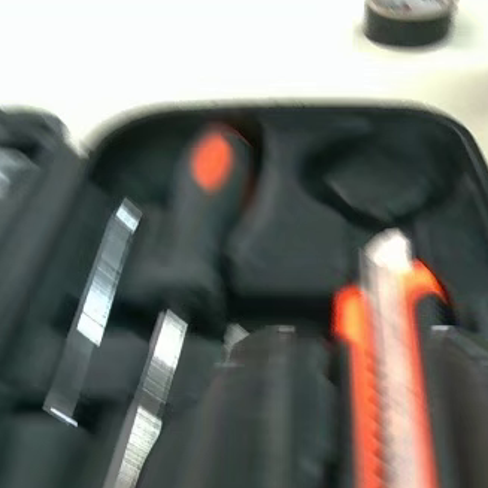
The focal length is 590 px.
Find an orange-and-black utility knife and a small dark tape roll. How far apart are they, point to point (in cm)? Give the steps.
Orange-and-black utility knife: at (391, 448), depth ~ 8.2 cm
Small dark tape roll: at (409, 15), depth ~ 31.4 cm
Offset across the image ~ 18.4 cm
Depth offset = 31.4 - 8.2 = 23.2 cm
Straight-line distance = sqrt(offset across the image**2 + depth offset**2) = sqrt(18.4**2 + 23.2**2) = 29.6 cm
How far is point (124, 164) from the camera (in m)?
0.207
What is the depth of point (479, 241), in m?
0.179
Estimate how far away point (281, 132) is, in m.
0.217
